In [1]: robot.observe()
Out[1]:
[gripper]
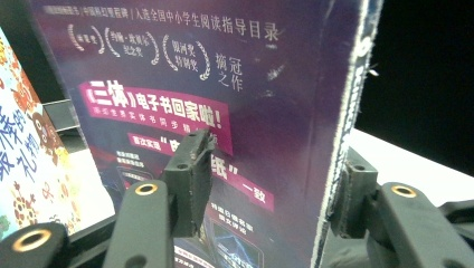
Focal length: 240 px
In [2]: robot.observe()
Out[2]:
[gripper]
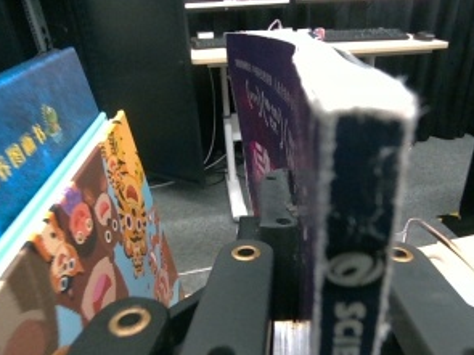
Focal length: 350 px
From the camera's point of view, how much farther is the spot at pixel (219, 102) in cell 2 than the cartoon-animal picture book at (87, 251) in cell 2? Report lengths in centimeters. By about 164.3 cm.
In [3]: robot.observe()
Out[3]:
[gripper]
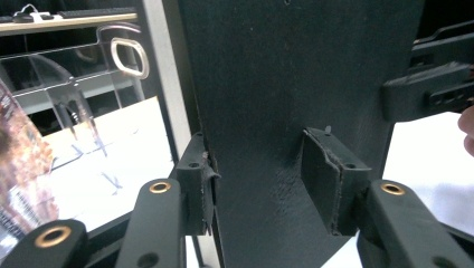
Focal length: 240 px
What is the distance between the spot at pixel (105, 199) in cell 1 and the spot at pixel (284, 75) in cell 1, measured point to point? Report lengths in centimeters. That's roughly 33.6 cm.
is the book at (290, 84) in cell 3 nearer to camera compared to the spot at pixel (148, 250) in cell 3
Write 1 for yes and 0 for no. 0
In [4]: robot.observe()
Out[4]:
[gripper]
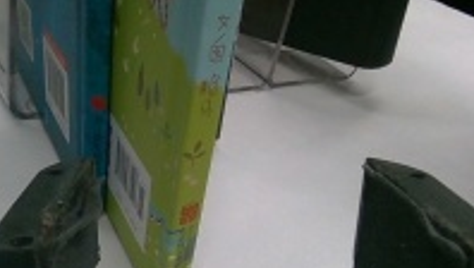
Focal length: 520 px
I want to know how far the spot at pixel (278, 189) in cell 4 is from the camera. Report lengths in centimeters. It's about 24.3 cm away.
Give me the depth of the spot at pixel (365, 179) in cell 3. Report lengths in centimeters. Its depth is about 6.9 cm.
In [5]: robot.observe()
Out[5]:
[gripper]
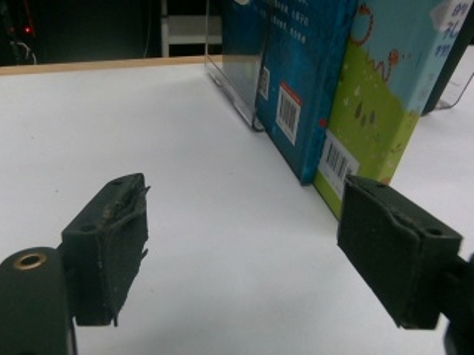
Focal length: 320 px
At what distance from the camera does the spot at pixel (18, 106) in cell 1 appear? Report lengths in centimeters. 23.3 cm from the camera.
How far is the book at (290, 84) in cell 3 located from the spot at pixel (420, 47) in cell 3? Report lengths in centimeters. I'd say 13.9 cm.
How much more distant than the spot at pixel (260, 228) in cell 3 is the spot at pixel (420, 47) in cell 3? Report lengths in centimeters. It's 6.6 cm deeper.
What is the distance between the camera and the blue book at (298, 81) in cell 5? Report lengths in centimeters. Roughly 20.8 cm.
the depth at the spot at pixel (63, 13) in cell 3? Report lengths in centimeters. About 133.2 cm.
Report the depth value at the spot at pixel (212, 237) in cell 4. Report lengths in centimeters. It's roughly 20.4 cm from the lens.
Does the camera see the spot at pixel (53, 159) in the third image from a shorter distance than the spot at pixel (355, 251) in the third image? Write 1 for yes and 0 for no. 0
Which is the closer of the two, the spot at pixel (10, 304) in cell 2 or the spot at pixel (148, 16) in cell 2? Going with the spot at pixel (10, 304) in cell 2.
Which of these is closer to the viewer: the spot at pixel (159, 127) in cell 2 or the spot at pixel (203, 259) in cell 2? The spot at pixel (203, 259) in cell 2 is closest.
